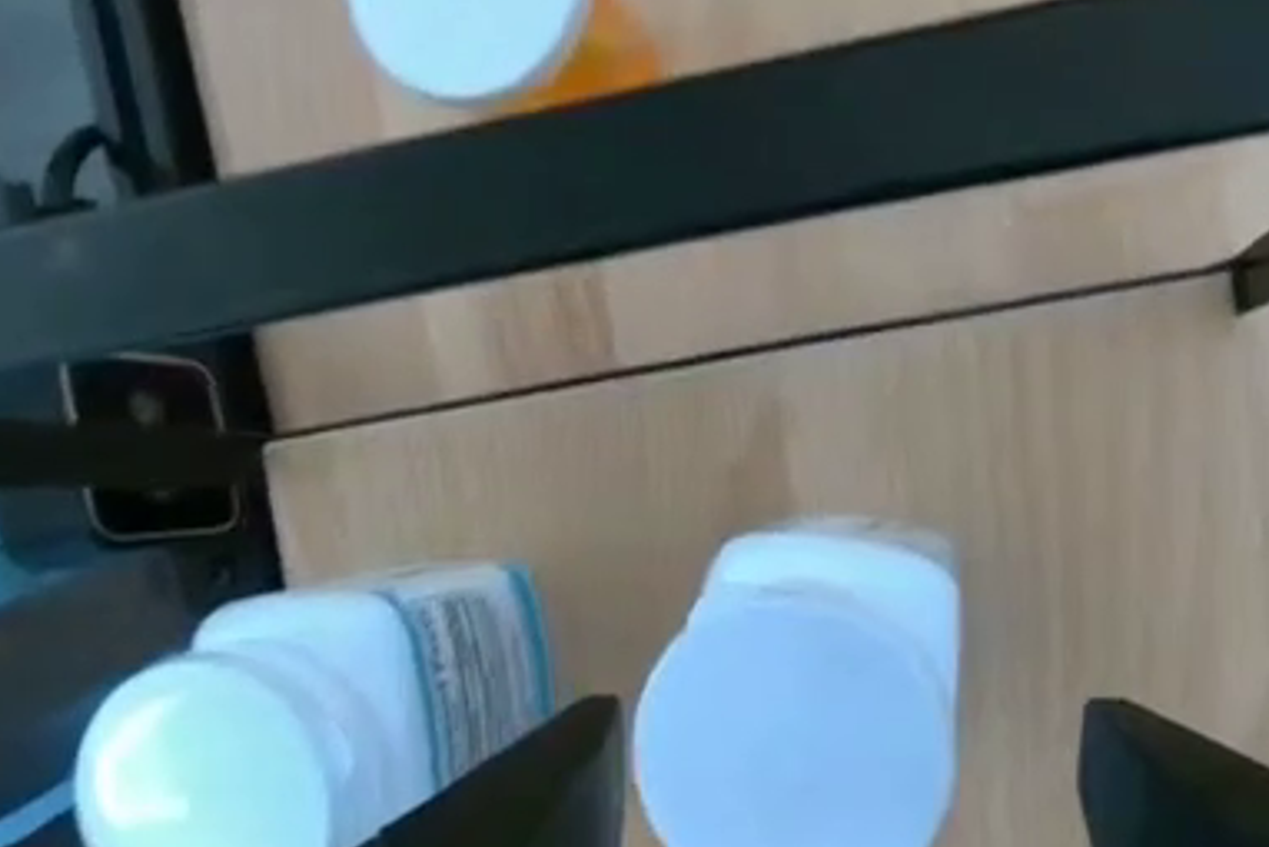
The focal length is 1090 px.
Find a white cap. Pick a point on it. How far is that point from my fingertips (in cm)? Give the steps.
Where the fingertips would meet: pixel (882, 739), depth ≈ 10.9 cm
White cap: pixel (466, 24), depth ≈ 19.3 cm
Forward = object depth - fingertip depth = 19.3 - 10.9 = 8.4 cm
Right of the fingertips ≈ -6.6 cm
Down from the fingertips ≈ -11.3 cm
Straight-line distance = √(forward² + right² + down²) = √(8.4² + (-6.6)² + (-11.3)²) = 15.6 cm
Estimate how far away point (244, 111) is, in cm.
27.5
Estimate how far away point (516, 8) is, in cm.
19.2
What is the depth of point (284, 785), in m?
0.14
